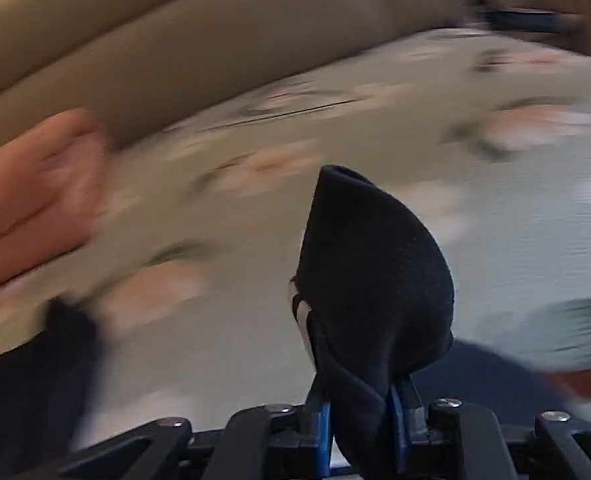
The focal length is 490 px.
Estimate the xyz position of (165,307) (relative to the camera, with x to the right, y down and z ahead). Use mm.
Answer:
(-167, 84, 607)

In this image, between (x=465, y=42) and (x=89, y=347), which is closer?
(x=89, y=347)

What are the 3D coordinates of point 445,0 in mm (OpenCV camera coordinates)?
(455, -773, 1388)

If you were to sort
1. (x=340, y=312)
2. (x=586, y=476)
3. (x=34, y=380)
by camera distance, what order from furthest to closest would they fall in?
(x=34, y=380) > (x=340, y=312) > (x=586, y=476)

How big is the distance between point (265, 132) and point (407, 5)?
2.333 feet

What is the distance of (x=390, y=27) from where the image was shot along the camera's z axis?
1376 millimetres

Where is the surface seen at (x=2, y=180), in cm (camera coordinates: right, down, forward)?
(-58.7, -12.3, 85.5)

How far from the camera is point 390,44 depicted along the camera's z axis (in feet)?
4.496

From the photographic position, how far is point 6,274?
0.897 m

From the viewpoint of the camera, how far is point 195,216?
0.799 meters

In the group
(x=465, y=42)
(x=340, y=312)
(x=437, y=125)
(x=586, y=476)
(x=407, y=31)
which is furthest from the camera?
(x=407, y=31)

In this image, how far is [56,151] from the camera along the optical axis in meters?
0.959

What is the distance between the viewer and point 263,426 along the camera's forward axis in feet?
0.286

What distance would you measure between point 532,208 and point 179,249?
49.1 cm

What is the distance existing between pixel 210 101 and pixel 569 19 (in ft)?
3.867

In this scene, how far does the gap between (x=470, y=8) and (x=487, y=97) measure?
879 millimetres

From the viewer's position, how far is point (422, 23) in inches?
54.69

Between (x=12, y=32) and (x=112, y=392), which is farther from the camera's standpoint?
(x=12, y=32)

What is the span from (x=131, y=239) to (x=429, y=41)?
3.132 ft

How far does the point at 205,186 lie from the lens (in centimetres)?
89.5

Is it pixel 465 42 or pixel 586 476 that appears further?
pixel 465 42

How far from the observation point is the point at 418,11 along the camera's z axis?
4.516ft

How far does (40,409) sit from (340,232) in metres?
0.473
